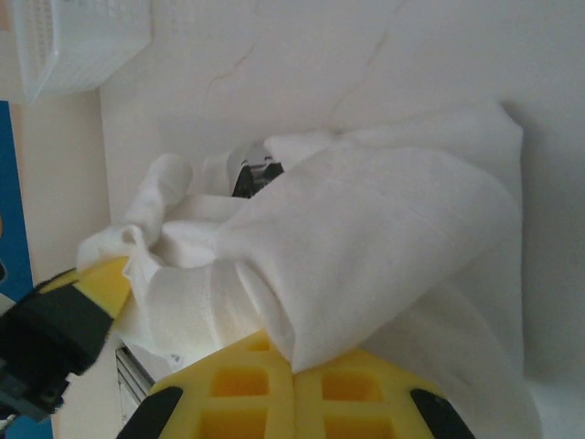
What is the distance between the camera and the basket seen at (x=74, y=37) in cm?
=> Depth: 34.2 cm.
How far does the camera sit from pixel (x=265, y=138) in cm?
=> That's 26.8 cm.
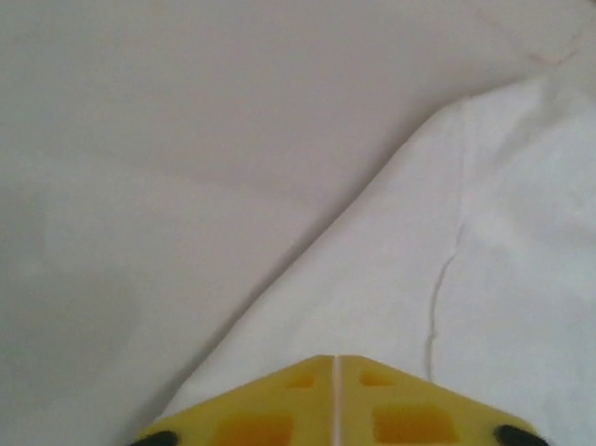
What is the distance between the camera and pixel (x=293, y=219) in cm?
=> Depth: 18.9 cm.
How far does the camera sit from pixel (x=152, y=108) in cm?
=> That's 16.0 cm.
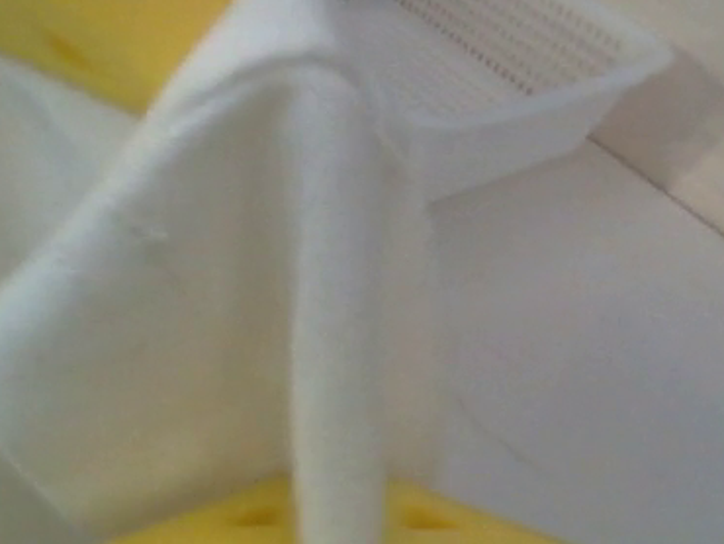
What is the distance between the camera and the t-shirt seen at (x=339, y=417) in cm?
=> Depth: 7.3 cm.
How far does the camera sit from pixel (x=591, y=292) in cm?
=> That's 52.0 cm.
